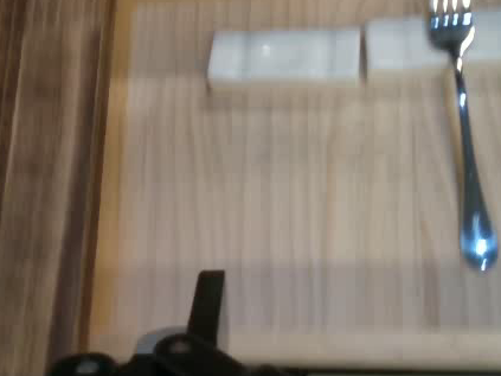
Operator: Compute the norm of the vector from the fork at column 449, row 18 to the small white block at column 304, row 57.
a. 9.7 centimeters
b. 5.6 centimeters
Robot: a. 9.7 centimeters
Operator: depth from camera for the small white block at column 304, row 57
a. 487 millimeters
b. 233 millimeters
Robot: a. 487 millimeters
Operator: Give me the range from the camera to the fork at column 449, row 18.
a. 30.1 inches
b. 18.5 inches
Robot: b. 18.5 inches
